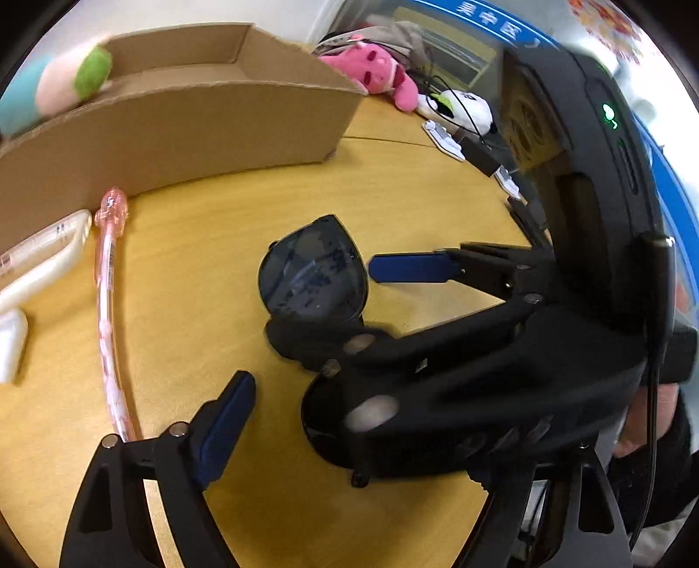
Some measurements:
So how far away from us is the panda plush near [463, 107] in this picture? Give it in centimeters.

44.1 cm

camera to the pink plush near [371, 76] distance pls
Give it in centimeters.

36.7 cm

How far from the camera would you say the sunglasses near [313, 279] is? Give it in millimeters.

129 mm

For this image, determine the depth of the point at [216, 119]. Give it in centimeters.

11.8 cm

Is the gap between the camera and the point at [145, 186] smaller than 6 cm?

no

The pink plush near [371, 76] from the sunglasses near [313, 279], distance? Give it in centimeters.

47.2 cm

